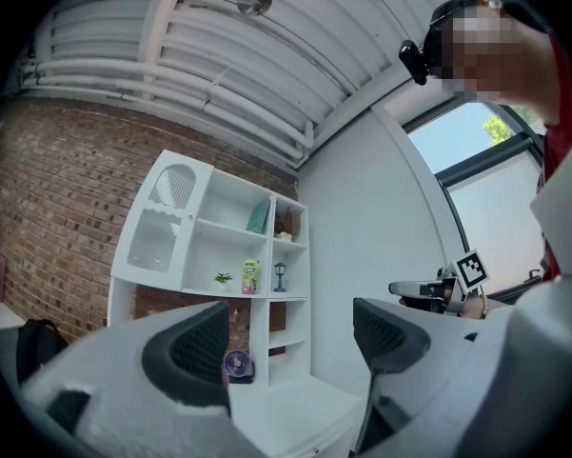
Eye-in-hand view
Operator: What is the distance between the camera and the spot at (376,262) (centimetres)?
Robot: 73.2 centimetres
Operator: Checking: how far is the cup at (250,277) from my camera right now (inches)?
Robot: 27.2 inches
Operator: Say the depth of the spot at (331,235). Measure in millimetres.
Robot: 1070 millimetres
